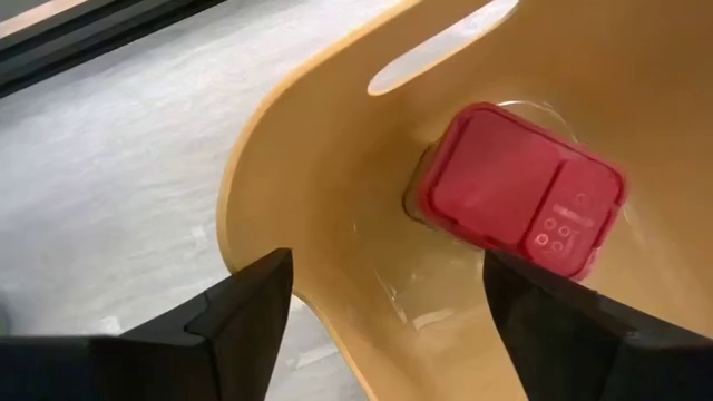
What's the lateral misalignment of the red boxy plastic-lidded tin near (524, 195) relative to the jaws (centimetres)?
Should be 4.7 cm right.
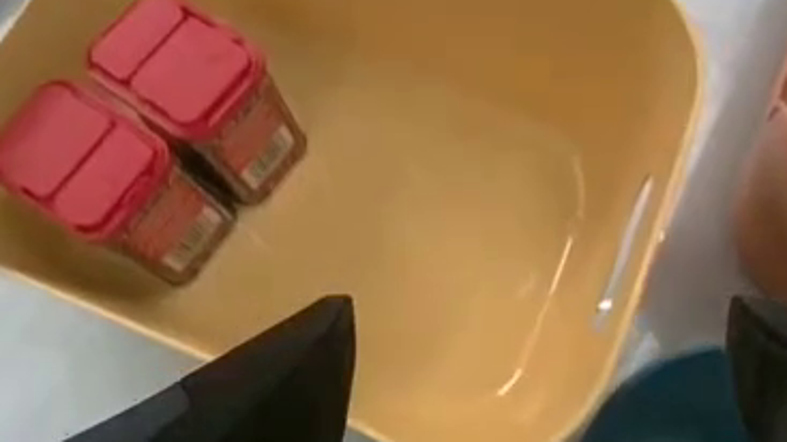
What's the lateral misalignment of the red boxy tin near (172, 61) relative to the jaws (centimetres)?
Should be 13.9 cm left.
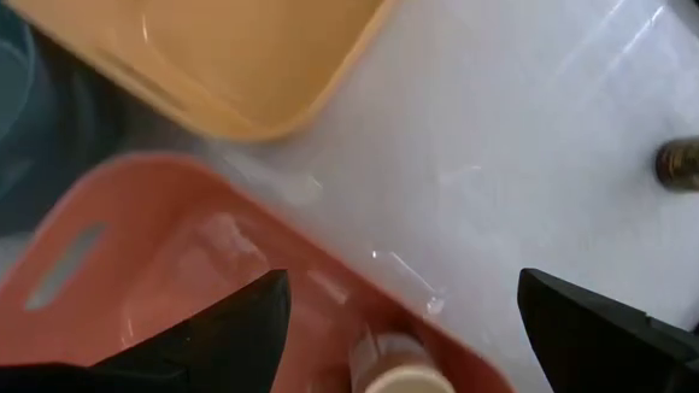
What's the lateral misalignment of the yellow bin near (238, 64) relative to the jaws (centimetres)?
Should be 11.6 cm left.
